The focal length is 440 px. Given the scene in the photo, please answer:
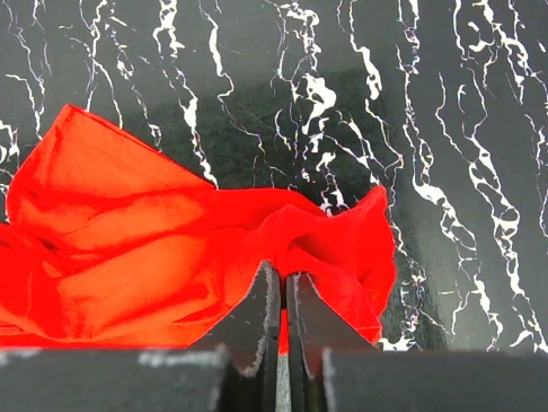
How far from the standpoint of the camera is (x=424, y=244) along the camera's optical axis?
40.9 cm

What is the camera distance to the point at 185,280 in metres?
0.38

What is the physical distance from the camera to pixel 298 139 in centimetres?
42.2

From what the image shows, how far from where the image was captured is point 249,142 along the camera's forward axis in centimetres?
42.3

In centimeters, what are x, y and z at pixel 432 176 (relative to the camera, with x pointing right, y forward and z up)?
(15.0, 41.4, 2.8)

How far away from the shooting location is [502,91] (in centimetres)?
41.8

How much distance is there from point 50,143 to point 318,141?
255mm

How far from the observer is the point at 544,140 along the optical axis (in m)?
0.41

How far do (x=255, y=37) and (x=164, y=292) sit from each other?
0.26 m

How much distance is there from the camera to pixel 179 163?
0.42 meters

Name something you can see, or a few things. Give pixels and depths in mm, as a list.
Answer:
- cloth [149, 245]: 391 mm

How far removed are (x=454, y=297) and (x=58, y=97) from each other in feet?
1.39

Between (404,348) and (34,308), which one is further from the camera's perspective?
(404,348)

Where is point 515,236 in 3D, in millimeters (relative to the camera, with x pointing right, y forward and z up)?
(228, 406, -29)

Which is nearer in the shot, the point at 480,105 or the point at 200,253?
the point at 200,253

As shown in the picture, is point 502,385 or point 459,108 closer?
point 502,385

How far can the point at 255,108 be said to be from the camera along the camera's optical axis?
1.396 ft

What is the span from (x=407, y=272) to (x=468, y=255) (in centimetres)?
6.0
